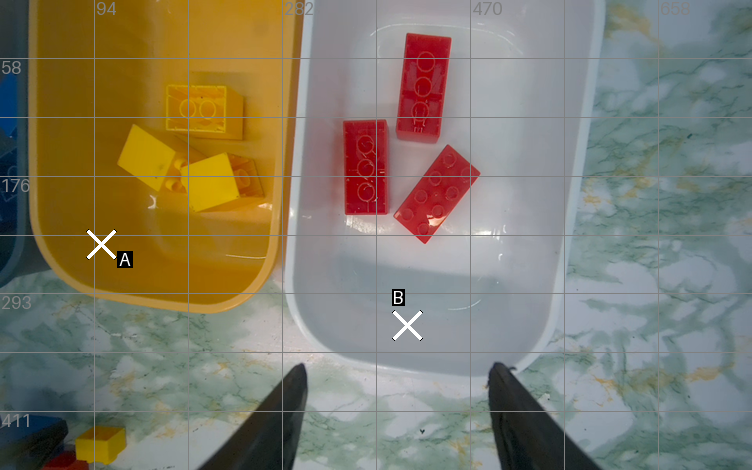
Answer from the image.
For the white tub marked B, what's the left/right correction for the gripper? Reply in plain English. Maybe 1.2 cm right.
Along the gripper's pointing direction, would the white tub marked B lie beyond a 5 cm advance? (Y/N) Y.
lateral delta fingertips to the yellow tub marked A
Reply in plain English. Close to 21.5 cm left.
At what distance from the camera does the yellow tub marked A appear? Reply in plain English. The camera is 19.3 cm from the yellow tub marked A.
